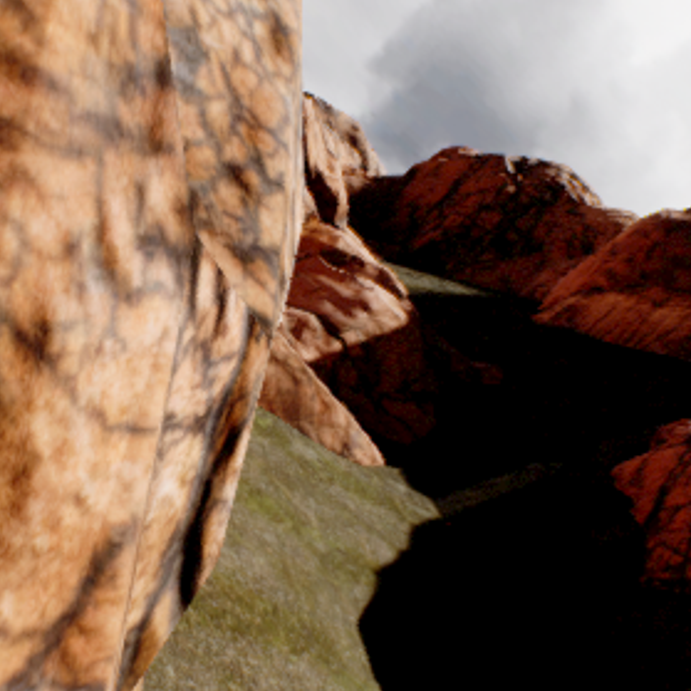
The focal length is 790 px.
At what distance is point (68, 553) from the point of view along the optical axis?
13.6 ft

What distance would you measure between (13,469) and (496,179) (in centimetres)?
5167

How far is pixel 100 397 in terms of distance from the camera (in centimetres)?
418

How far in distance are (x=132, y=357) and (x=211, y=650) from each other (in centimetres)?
589

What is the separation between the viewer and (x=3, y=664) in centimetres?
378

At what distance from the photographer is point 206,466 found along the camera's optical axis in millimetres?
6054

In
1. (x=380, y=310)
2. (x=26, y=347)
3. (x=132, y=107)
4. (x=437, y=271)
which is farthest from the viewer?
(x=437, y=271)

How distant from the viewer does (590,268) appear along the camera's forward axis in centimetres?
3460

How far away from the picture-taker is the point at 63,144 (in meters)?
3.62

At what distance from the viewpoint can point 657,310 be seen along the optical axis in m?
30.8

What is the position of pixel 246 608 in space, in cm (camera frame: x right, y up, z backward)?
(-137, -348, -1028)

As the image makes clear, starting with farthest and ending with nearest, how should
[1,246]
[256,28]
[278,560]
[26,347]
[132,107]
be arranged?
[278,560], [256,28], [132,107], [26,347], [1,246]

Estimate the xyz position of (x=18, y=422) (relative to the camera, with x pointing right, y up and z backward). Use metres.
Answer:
(-1.59, -0.37, -3.61)

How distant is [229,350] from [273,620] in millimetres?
5962

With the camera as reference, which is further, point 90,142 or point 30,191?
point 90,142

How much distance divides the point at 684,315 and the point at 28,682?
29.7 m

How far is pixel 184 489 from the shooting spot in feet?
19.0

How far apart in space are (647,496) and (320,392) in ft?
23.9

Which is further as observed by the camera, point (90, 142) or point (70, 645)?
point (70, 645)

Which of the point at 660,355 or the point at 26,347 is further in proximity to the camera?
the point at 660,355

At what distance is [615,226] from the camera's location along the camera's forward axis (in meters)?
48.6

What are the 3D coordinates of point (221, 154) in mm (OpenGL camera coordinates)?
(-1052, 1546, -6421)

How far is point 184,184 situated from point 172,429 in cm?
170
